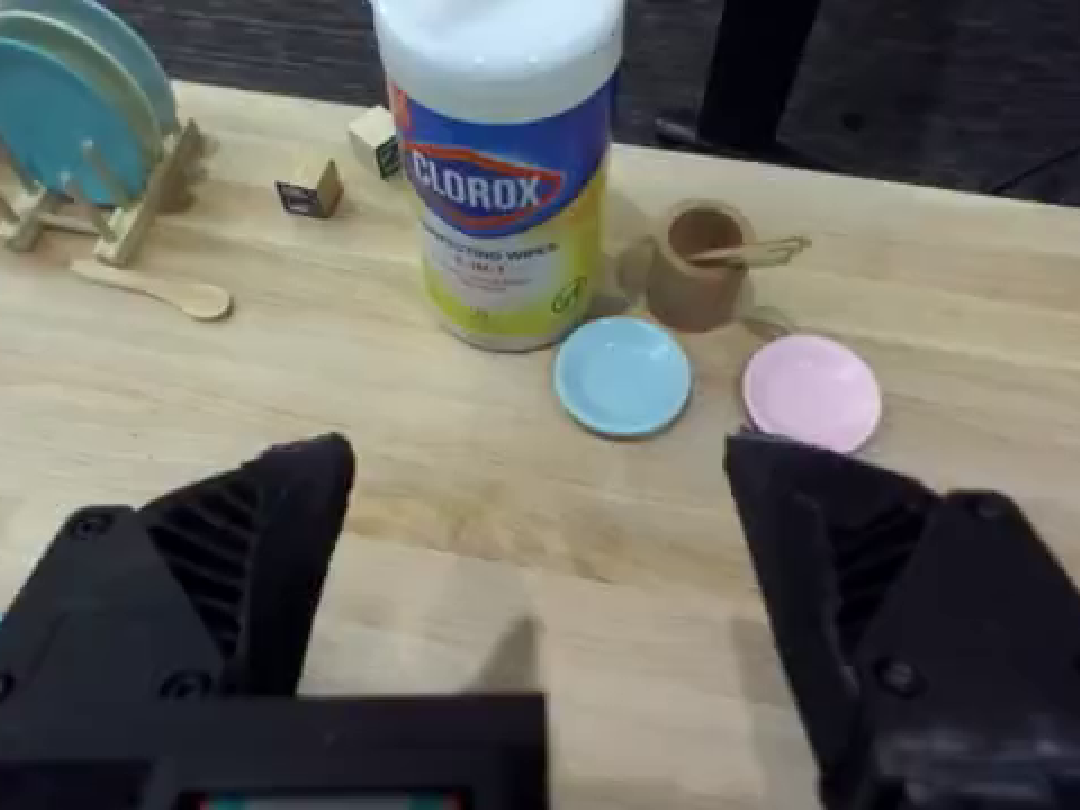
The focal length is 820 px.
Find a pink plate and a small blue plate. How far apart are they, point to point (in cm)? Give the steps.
Pink plate: at (811, 385), depth: about 48.5 cm
Small blue plate: at (622, 363), depth: about 48.8 cm
Offset across the image: about 11.2 cm
Depth offset = 48.8 - 48.5 = 0.3 cm
Total distance = sqrt(offset across the image^2 + depth offset^2) = sqrt(11.2^2 + 0.3^2) = 11.2 cm
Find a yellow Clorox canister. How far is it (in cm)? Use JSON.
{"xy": [502, 66], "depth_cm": 32.2}
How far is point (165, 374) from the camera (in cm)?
49.7
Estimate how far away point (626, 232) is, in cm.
55.0
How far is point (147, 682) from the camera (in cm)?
11.0
